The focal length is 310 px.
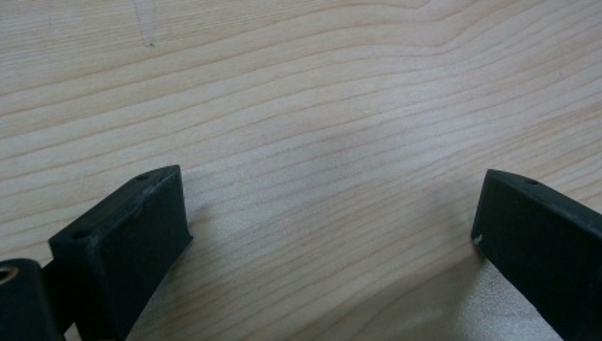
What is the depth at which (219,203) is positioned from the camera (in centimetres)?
10.3

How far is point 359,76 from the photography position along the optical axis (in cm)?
12.6

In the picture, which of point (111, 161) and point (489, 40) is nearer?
point (111, 161)

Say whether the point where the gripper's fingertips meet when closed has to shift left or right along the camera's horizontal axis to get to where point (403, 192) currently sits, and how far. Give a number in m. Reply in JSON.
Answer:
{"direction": "right", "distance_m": 0.025}

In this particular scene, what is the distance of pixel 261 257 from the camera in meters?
0.10

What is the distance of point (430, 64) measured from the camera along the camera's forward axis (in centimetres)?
12.9

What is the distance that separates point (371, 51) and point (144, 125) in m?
0.10

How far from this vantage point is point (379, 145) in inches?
4.41

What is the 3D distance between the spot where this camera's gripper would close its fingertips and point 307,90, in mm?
41

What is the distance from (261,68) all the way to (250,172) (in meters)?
0.05

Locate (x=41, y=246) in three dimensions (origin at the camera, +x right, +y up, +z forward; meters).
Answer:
(-0.082, -0.024, 0.096)

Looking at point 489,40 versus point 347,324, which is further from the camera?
point 489,40

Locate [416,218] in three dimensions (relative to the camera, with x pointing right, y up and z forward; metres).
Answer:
(0.038, -0.015, 0.101)

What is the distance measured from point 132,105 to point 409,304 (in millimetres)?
120

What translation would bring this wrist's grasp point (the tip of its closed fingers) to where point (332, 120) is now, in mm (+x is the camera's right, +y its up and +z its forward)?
(2, 27, 3)

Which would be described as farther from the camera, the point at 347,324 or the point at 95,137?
the point at 95,137

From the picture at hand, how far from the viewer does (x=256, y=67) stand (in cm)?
12.7

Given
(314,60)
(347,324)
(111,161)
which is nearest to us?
(347,324)

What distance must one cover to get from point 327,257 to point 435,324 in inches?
1.40

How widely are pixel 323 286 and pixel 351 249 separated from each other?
0.047 feet

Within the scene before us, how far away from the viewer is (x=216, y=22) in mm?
138

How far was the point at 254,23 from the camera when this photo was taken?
0.453ft

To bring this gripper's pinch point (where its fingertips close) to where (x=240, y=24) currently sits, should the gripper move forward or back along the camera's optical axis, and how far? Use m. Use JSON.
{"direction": "forward", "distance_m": 0.024}

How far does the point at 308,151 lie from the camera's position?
0.364ft

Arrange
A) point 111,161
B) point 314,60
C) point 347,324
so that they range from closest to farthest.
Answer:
1. point 347,324
2. point 111,161
3. point 314,60

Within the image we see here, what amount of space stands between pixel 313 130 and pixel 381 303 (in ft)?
0.20

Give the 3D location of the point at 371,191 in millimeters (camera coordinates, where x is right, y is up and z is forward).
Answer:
(24, -7, 105)
